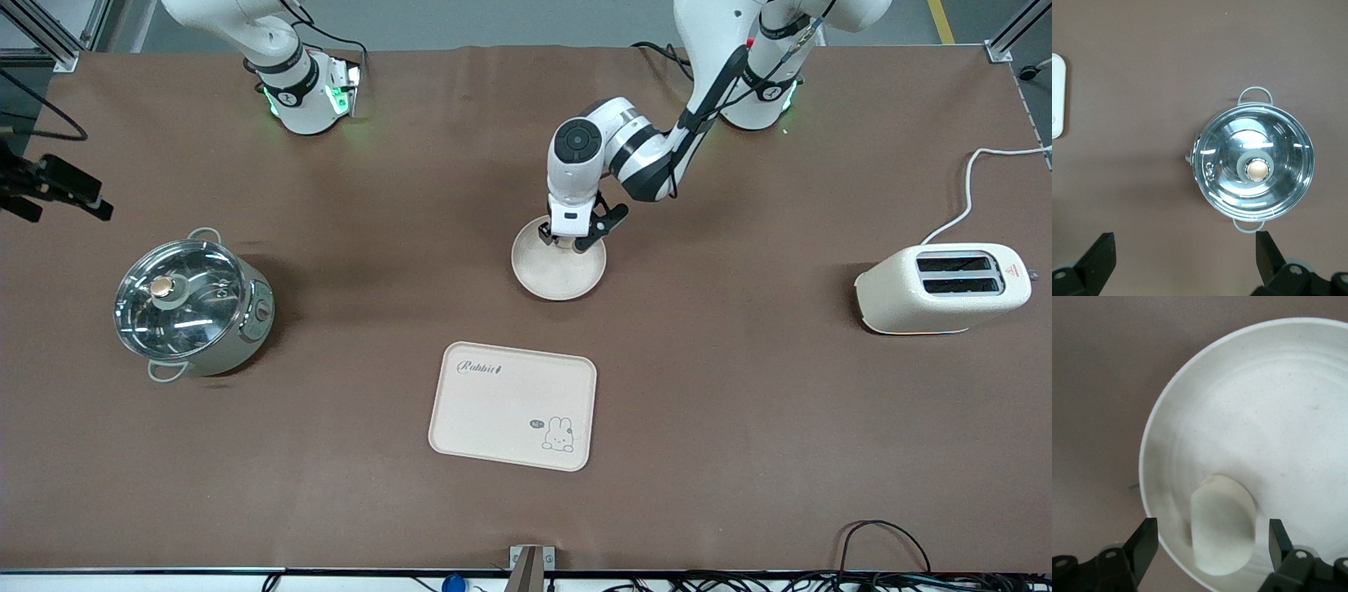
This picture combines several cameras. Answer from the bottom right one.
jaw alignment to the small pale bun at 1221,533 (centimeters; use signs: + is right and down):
(+0.6, -0.3)
